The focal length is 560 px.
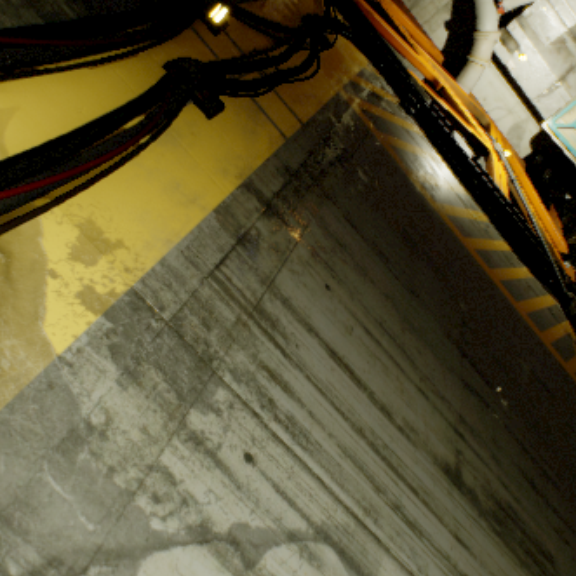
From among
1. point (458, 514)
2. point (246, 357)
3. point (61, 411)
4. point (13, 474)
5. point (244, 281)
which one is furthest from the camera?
point (458, 514)

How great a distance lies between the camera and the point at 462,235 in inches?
235

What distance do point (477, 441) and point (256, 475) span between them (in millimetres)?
2100

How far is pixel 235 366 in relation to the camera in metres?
2.40

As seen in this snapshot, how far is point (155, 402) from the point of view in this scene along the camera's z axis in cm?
200

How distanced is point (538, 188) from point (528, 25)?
3529 mm

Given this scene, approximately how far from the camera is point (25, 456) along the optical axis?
1.58 m

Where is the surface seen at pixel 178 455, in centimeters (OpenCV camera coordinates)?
(-39, 59, 196)

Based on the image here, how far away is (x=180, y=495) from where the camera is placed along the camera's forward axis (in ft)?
6.18

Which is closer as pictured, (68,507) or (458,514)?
(68,507)

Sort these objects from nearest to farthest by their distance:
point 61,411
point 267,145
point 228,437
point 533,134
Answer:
1. point 61,411
2. point 228,437
3. point 267,145
4. point 533,134

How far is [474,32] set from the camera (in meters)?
11.3

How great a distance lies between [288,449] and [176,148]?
162 cm

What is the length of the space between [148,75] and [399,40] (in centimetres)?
751

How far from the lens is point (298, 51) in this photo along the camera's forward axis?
4.99 m

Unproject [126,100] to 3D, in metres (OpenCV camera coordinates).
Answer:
(-0.82, -0.95, 2.79)

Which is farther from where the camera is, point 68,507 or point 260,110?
point 260,110

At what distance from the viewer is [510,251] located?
721cm

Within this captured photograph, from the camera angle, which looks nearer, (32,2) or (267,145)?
(32,2)

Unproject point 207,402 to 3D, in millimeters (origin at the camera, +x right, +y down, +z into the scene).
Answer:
(-315, 448, 2180)

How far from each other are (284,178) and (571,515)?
3.30 metres

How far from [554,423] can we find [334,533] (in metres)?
3.47

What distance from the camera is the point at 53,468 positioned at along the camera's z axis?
162 cm
